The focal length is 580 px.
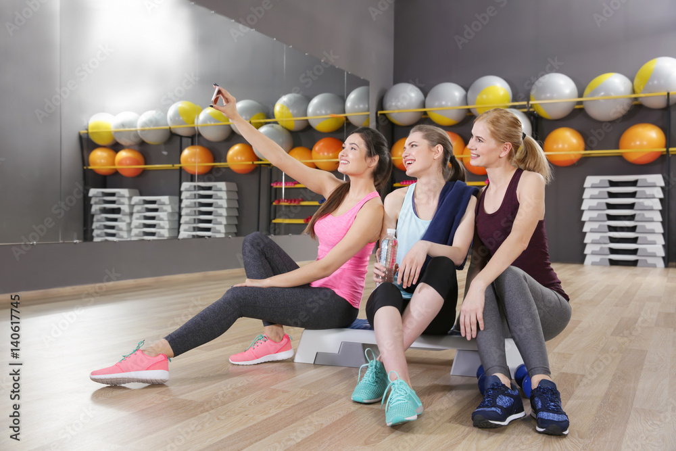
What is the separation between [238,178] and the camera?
15.9 ft

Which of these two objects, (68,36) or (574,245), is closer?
(68,36)

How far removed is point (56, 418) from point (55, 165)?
243 cm

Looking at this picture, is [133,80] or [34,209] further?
[133,80]

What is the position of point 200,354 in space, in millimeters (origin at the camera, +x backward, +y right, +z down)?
(-2016, -482, 453)

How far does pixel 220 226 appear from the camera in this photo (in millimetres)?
4715

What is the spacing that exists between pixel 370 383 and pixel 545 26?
20.4 ft

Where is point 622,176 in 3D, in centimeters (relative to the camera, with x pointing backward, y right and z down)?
(-599, 296, -51)

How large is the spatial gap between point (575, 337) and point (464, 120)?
472 cm

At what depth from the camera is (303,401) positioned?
1.51 meters

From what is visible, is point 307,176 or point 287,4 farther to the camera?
point 287,4

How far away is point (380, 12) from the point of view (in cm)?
714

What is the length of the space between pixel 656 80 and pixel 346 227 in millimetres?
5060

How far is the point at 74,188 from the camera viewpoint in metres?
3.48

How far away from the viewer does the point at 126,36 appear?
150 inches

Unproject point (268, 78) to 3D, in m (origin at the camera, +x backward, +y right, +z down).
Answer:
(-5.07, -0.61, -1.29)

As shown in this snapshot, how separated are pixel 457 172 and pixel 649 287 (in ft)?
10.2

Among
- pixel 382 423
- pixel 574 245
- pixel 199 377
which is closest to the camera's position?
pixel 382 423

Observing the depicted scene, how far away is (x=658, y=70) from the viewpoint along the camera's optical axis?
5566 millimetres

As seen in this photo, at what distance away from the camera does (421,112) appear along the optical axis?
6648 mm

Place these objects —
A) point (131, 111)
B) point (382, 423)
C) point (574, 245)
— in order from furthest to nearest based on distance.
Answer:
point (574, 245), point (131, 111), point (382, 423)

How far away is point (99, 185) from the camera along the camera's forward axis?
3.63 meters

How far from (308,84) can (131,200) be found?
7.92ft
